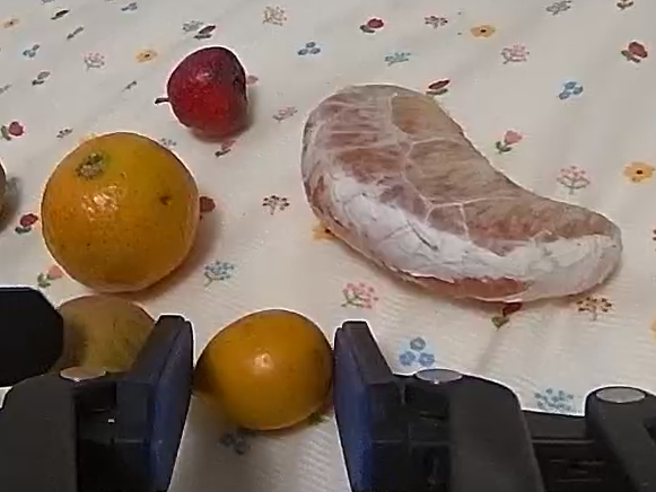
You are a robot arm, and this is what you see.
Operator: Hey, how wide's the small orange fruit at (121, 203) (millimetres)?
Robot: 38 millimetres
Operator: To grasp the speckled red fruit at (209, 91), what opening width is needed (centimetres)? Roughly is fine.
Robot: 2 centimetres
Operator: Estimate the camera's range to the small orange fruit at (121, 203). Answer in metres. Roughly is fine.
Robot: 0.19 metres
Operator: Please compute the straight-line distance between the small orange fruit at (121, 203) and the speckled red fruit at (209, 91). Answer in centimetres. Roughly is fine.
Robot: 6 centimetres
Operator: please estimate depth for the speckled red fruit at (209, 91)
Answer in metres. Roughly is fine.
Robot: 0.23 metres
